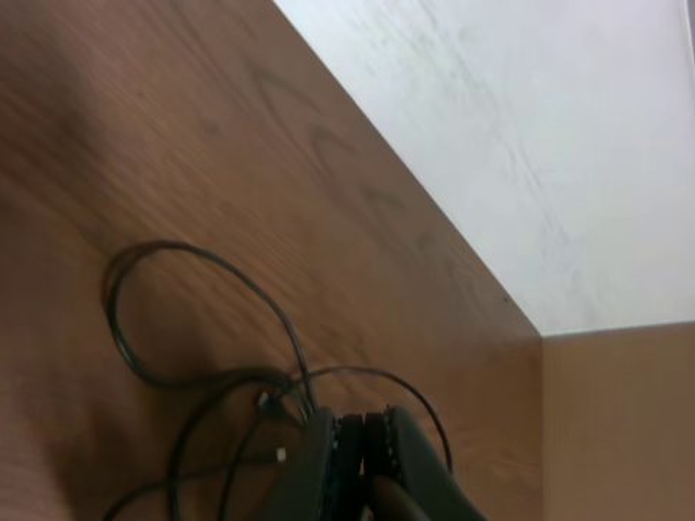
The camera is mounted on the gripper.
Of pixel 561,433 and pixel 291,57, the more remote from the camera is pixel 561,433.
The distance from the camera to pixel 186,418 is 34.3 centimetres.
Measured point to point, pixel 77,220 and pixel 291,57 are 30.5 centimetres apart.
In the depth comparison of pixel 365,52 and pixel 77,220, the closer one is pixel 77,220.
